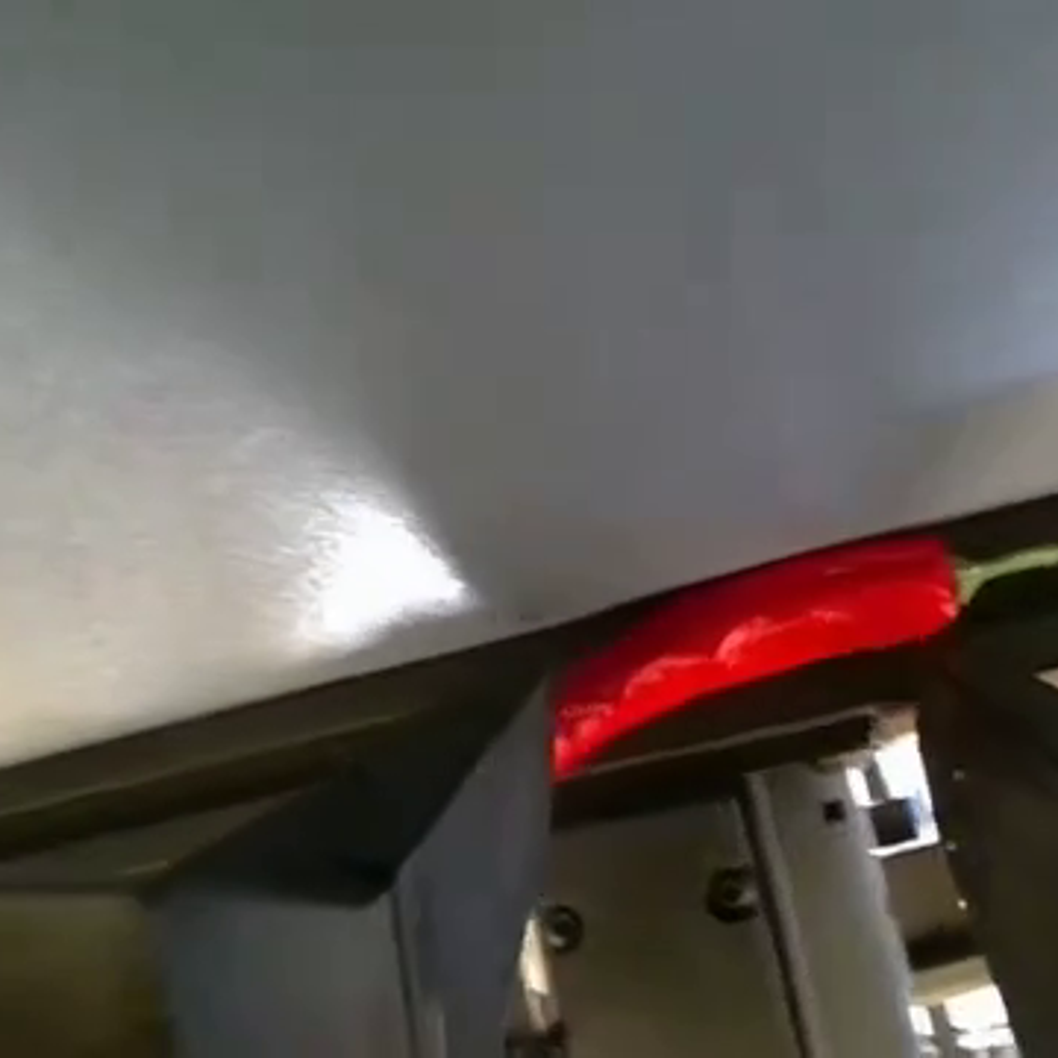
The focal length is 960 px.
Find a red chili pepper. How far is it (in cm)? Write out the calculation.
Position in the image: (862, 598)
Edges: (786, 563), (822, 657)
Size in the image = √((822 − 786)² + (657 − 563)²) = 101 px
Real size ≈ 1.1 cm
Depth = focal length × real size ÷ size in the image = 960 × 1.1 ÷ 101 = 10.5 cm
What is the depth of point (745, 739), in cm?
11.1
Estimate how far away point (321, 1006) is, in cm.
4.8
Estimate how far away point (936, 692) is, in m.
0.100
